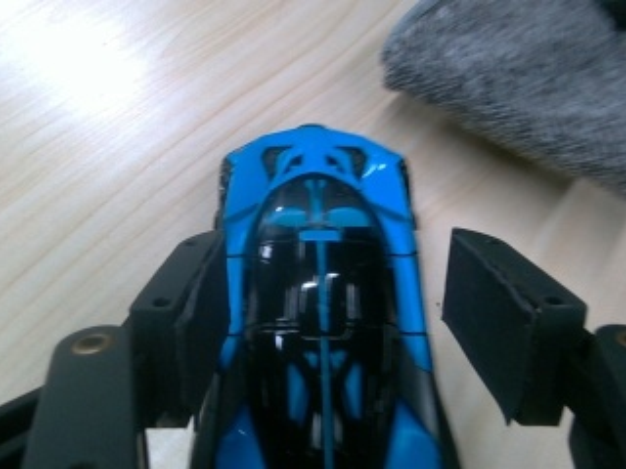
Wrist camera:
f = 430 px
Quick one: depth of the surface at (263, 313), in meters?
0.112
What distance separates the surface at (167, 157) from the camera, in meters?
0.179
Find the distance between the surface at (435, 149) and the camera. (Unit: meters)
0.187
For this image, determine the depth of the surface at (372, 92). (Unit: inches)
8.0
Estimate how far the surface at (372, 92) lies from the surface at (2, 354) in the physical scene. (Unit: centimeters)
18.2
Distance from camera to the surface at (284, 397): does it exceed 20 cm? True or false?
false
